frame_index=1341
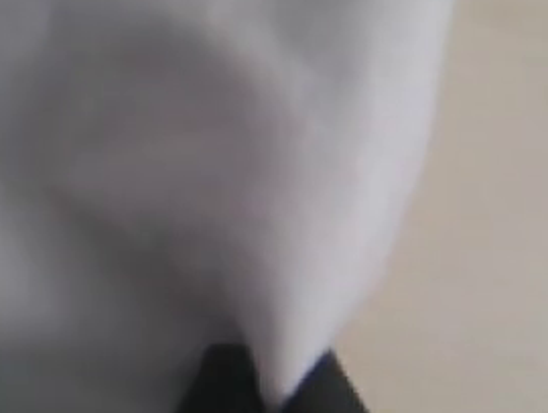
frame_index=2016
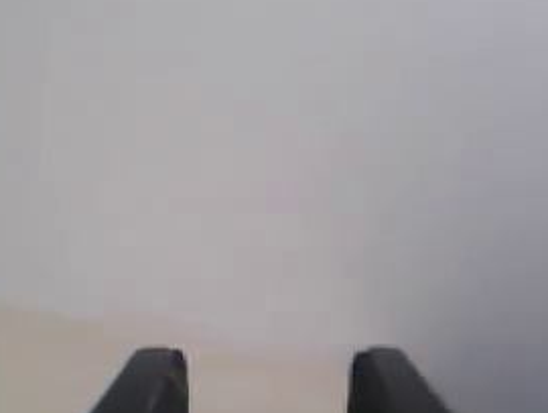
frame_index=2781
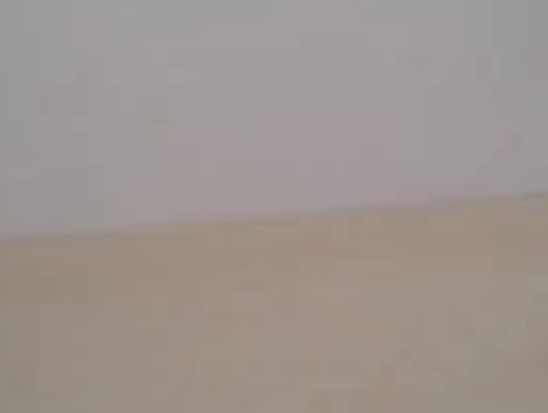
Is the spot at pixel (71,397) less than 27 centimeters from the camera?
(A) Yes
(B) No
(B) No

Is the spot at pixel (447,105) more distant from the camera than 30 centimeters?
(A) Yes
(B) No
(A) Yes

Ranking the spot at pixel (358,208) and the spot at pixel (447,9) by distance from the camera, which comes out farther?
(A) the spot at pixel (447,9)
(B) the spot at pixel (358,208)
(B) the spot at pixel (358,208)

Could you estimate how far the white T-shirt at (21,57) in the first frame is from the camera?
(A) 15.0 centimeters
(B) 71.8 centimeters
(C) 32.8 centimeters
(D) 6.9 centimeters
(A) 15.0 centimeters

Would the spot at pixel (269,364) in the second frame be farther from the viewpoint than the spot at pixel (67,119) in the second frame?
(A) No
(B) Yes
(B) Yes

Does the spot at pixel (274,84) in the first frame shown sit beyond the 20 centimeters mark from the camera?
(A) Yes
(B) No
(B) No

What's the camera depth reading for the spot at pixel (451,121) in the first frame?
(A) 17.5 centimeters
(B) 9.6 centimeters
(A) 17.5 centimeters

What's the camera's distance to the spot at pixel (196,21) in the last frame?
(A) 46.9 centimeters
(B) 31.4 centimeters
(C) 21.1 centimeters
(A) 46.9 centimeters

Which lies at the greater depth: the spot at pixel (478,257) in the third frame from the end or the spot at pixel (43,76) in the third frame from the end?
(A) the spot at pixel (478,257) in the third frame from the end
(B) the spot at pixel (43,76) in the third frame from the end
(A) the spot at pixel (478,257) in the third frame from the end

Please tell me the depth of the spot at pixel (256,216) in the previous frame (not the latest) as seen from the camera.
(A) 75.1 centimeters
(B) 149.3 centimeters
(A) 75.1 centimeters

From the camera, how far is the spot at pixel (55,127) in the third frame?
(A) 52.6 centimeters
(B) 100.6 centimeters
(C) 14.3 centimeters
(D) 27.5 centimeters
(A) 52.6 centimeters

